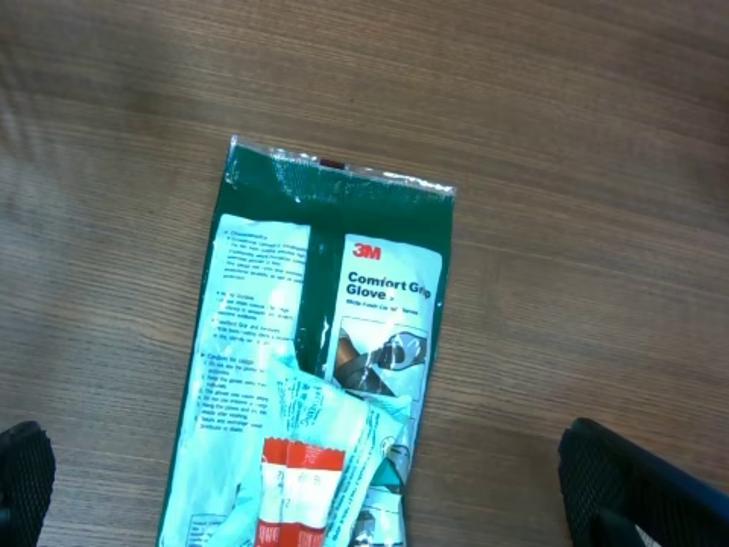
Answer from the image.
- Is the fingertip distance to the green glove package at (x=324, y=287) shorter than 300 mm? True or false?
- True
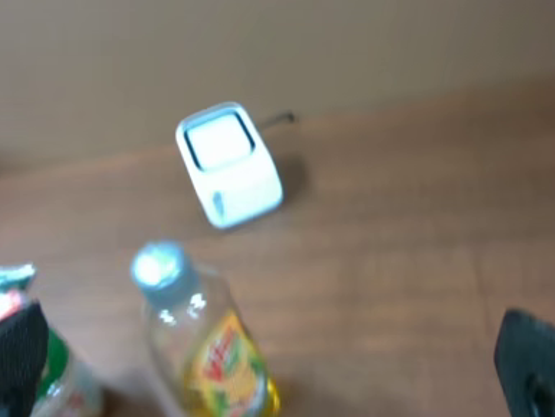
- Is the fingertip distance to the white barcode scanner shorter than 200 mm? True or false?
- False
